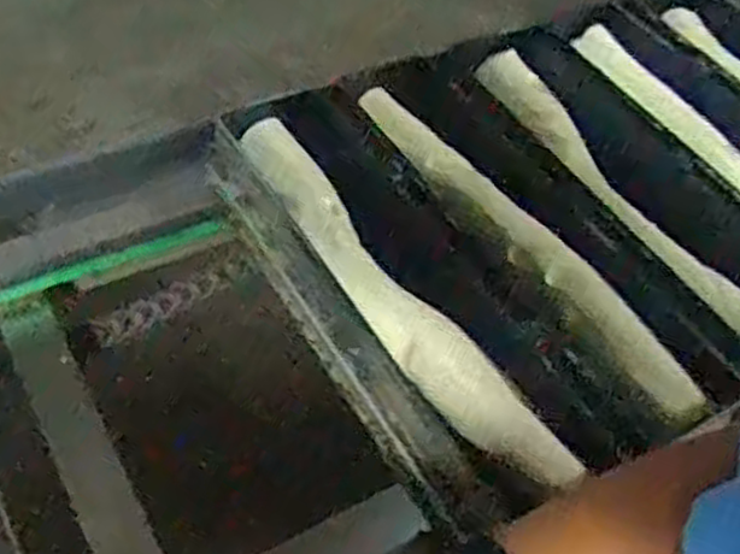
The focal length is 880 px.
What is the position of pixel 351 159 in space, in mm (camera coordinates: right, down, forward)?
(-14, -91, 676)

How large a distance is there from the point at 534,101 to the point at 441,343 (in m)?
0.28

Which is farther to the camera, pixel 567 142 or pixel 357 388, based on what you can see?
pixel 567 142

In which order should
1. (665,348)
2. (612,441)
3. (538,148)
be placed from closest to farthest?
(612,441) → (665,348) → (538,148)

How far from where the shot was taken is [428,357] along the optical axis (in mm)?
584

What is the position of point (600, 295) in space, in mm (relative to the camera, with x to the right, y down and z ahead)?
(163, 13, 628)

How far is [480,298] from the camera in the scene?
61.3cm

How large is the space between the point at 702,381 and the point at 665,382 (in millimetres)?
23

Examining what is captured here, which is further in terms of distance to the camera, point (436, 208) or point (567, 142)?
point (567, 142)

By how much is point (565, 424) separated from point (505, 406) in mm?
38

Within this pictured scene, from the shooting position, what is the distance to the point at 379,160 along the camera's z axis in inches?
26.50

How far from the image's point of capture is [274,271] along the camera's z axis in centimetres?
63.8

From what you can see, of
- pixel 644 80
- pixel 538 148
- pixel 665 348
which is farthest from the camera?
pixel 644 80

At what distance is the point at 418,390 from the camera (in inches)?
22.84

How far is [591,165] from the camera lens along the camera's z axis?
71.5cm

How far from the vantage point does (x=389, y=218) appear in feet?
2.12

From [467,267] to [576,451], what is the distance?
0.15 metres

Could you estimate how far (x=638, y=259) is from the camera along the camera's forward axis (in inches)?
25.10

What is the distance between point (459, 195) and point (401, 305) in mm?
115

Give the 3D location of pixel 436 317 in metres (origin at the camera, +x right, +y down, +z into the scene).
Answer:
(0.045, 0.027, 0.598)

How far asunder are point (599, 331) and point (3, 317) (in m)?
0.43

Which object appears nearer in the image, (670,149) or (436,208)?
(436,208)

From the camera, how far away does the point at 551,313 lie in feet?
2.01
